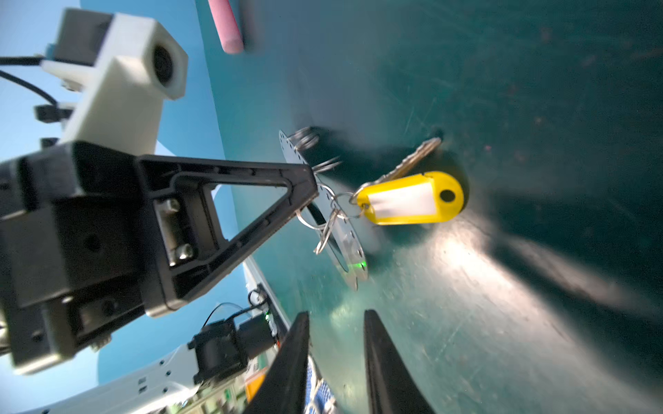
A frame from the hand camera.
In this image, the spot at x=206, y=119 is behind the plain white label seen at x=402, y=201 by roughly 463 mm.
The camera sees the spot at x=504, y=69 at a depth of 76 mm.
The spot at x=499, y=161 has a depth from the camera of 83 mm.
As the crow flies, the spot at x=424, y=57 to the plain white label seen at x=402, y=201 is 58 mm.
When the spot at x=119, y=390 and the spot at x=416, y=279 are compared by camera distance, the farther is the spot at x=119, y=390.
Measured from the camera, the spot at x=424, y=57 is 98 mm away.
